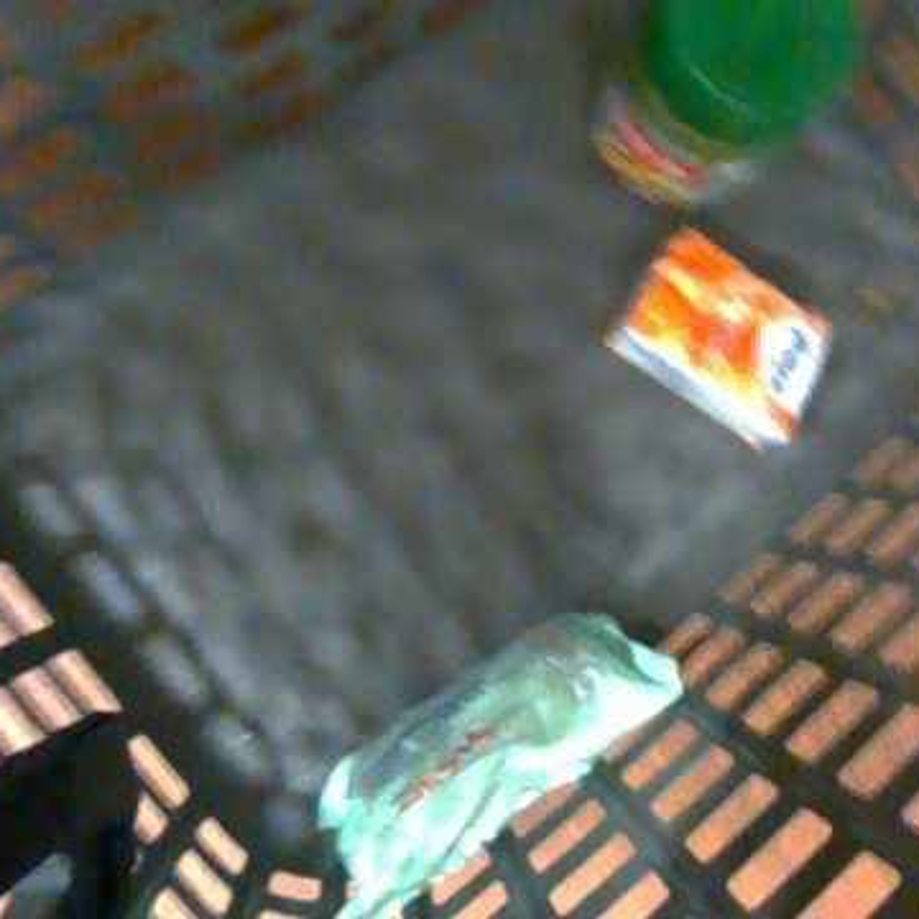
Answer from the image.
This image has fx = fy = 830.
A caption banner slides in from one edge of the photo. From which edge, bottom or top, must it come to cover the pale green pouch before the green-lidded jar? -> bottom
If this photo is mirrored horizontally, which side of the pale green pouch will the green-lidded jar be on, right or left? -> left
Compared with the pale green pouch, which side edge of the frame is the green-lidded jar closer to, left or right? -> right
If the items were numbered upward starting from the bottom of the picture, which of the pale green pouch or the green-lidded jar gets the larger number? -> the green-lidded jar
